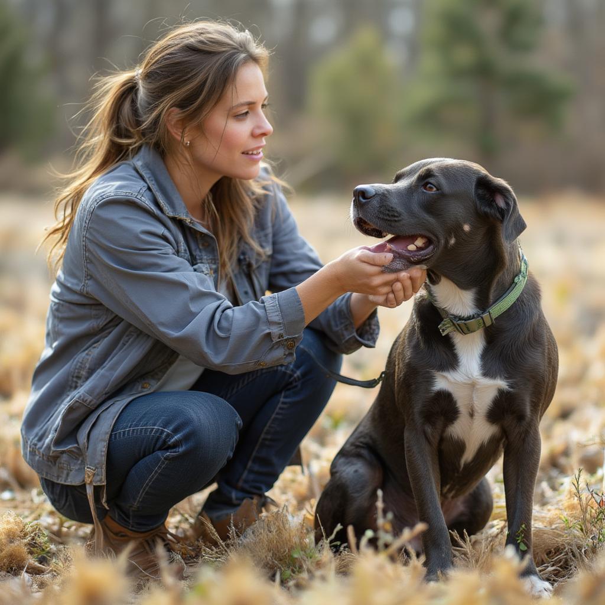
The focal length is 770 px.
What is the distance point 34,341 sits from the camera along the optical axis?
19.4 feet

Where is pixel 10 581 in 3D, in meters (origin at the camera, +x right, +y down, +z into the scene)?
(-1.01, 0.96, 2.67)

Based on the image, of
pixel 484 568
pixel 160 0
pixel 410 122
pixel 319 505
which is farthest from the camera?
pixel 160 0

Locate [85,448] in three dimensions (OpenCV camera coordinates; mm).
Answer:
(-816, 547, 2904)

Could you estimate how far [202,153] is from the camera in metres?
3.18

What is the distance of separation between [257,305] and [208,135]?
0.80 m

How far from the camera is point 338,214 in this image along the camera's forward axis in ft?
50.4

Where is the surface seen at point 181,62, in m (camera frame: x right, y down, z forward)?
(-0.48, -0.96, 3.08)

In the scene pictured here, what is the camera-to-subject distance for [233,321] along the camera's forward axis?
110 inches

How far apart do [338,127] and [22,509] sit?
24.3 meters

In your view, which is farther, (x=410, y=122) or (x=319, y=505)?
(x=410, y=122)

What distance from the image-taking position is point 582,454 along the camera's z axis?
13.4ft

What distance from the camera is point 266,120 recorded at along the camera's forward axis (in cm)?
324

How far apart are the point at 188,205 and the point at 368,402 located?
7.91 feet

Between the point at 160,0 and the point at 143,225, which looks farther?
the point at 160,0

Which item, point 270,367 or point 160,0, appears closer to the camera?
point 270,367

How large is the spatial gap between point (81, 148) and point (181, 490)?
163cm

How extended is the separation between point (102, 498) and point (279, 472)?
0.85 m

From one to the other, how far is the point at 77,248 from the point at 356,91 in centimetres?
2395

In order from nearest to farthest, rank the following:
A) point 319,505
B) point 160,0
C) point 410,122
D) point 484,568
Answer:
point 484,568
point 319,505
point 410,122
point 160,0

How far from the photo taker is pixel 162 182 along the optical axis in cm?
312

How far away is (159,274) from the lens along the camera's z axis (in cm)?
282

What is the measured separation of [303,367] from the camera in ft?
11.0
